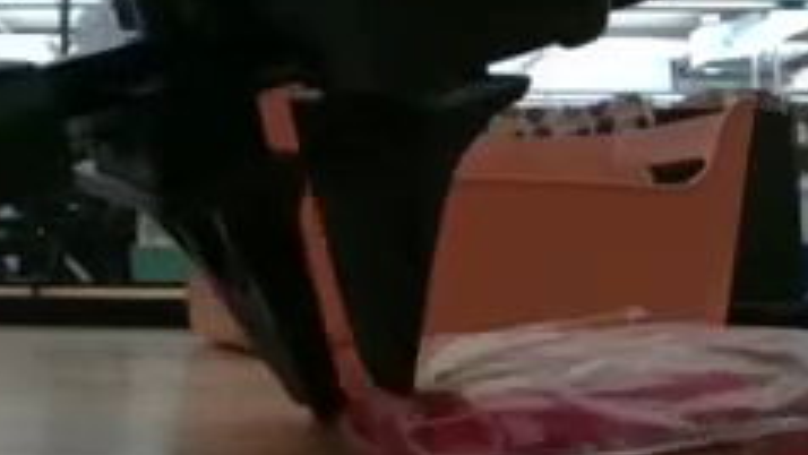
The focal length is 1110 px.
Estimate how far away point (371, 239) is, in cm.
25.1
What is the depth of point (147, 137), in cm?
20.2
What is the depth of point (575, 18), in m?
0.17
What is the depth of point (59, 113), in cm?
18.2
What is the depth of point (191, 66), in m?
0.22
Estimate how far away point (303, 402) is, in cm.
24.8
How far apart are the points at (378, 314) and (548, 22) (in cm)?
10.2
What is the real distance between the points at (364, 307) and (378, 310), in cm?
0.6
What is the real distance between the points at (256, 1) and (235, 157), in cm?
3.1
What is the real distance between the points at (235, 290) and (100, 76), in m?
0.06
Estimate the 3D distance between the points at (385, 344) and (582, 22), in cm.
10.4
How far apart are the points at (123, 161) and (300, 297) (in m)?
0.05
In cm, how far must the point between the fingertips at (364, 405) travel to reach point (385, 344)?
1.5
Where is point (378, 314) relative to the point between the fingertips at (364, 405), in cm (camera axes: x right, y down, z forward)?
0.3, -2.1, 0.0
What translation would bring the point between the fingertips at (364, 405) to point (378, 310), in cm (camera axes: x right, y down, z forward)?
0.3, -2.2, -0.1
